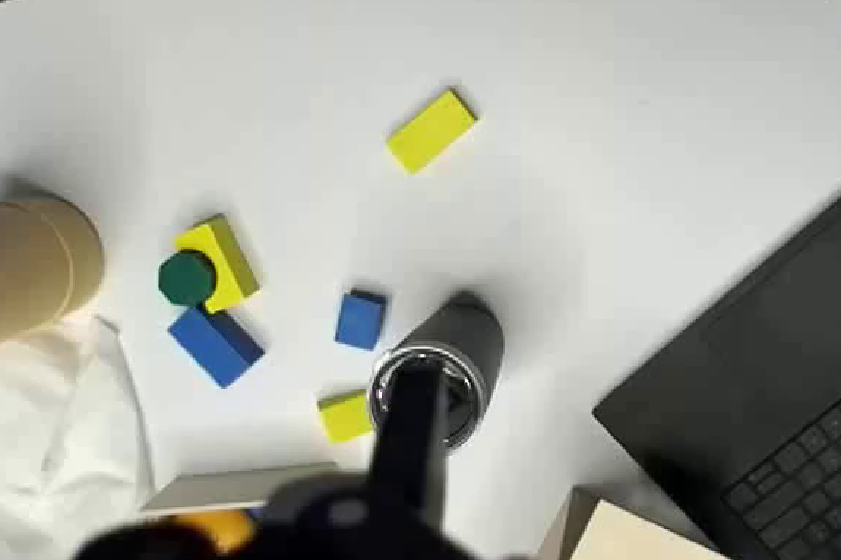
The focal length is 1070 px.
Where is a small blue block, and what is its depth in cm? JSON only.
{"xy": [359, 319], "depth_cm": 77.1}
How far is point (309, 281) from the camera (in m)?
0.780
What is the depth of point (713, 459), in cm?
77.4
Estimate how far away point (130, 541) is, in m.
0.106
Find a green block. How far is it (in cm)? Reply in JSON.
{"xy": [185, 277], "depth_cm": 76.0}
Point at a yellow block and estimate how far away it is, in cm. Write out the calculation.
Position in the image: (432, 133)
Opposite edges: (396, 160), (466, 101)
Size in the image = √((466 - 396)² + (160 - 101)²) = 92 px
True size ≈ 6.3 cm
Depth = focal length · true size / size in the image = 1070 · 6.3 / 92 = 73.3 cm
